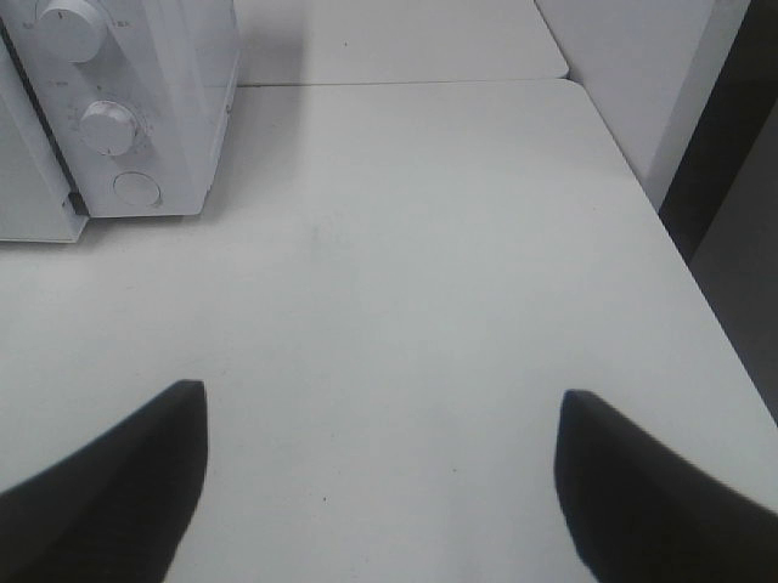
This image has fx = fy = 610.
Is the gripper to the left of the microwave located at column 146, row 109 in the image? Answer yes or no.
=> No
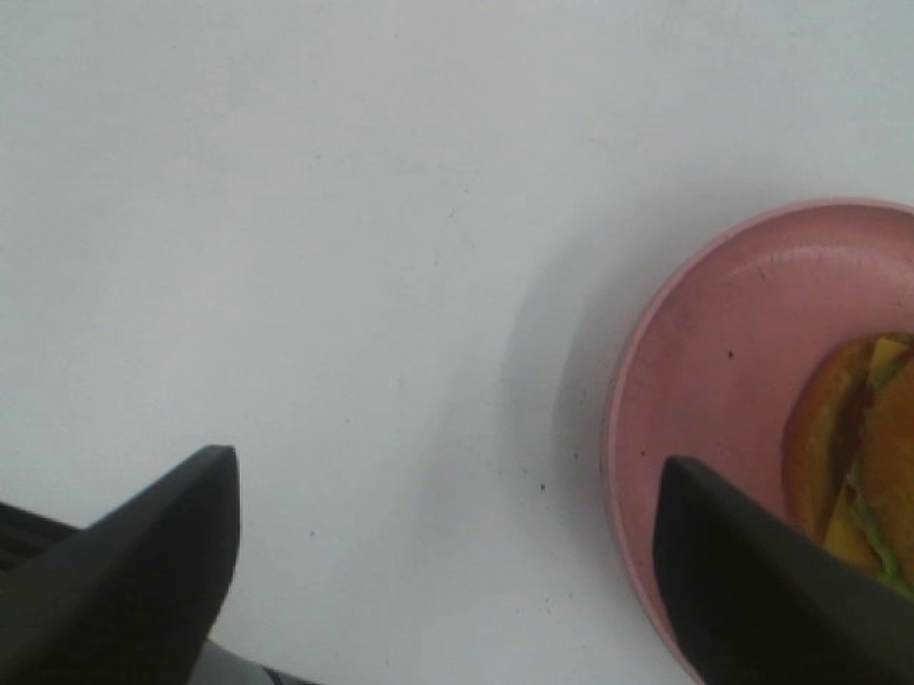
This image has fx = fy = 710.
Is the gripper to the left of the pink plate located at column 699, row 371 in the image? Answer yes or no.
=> Yes
